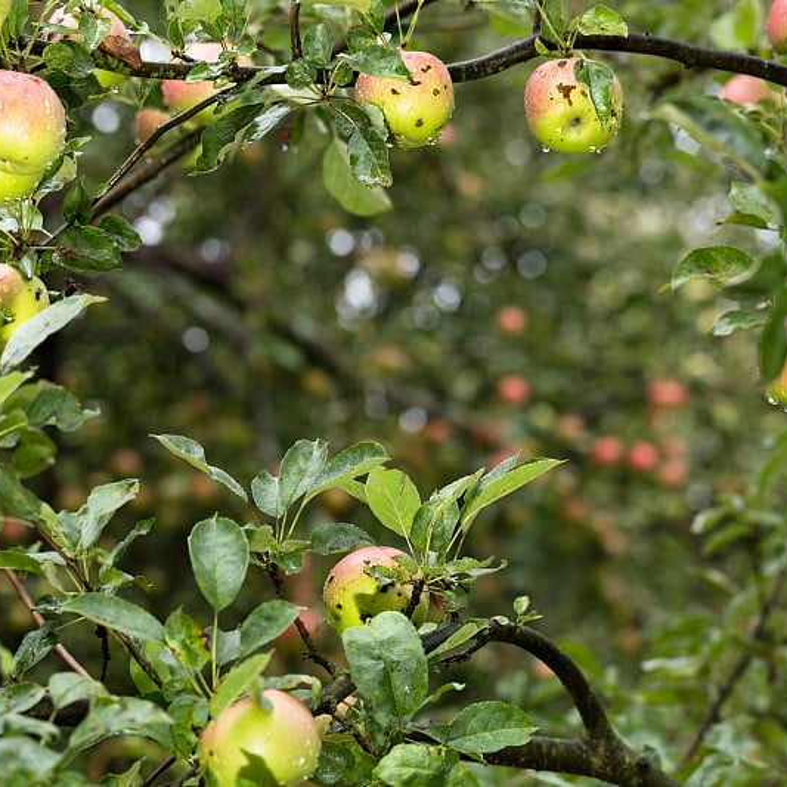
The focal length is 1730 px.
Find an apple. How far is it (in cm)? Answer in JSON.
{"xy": [262, 741], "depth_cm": 102.6}
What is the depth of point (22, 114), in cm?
119.1
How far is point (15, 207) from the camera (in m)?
1.291
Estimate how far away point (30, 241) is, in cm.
131.8
